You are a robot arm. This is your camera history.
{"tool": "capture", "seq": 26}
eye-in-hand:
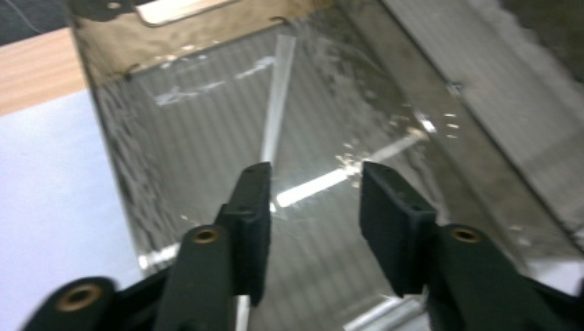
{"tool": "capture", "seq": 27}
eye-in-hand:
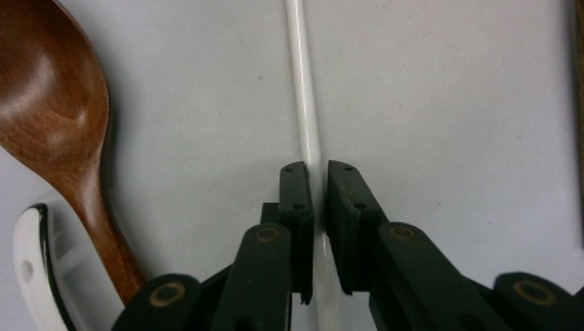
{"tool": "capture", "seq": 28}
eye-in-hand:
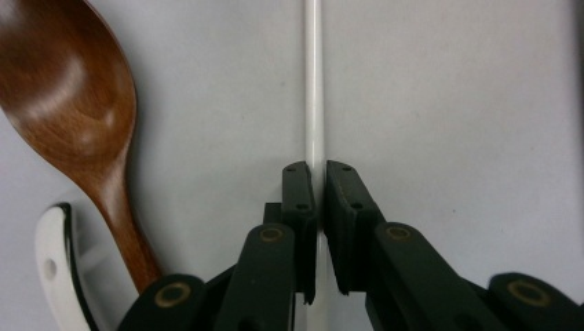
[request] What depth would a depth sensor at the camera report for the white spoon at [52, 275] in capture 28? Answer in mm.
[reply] That's 99 millimeters.
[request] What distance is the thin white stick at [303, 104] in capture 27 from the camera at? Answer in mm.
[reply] It's 110 millimeters away.
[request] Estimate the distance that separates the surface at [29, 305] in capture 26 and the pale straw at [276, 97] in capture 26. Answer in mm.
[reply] I'd say 218 millimeters.
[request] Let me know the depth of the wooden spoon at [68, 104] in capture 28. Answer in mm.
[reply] It's roughly 98 millimeters from the lens.
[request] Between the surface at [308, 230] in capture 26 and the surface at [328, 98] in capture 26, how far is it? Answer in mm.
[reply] roughly 110 millimeters
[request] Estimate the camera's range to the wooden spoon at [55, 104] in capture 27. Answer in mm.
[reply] 96 millimeters or so.
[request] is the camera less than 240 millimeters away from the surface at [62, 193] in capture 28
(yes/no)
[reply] yes
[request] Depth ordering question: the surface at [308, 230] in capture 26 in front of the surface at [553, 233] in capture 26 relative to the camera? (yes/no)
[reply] no
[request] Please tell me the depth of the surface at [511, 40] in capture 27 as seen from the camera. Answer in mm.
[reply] That's 115 millimeters.
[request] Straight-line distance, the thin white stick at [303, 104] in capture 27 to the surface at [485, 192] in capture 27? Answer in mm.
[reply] Approximately 78 millimeters.
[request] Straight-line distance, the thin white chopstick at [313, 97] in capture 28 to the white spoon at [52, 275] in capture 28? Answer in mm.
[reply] About 109 millimeters.
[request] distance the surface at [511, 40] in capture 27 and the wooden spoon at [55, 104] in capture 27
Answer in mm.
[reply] Best guess: 166 millimeters.
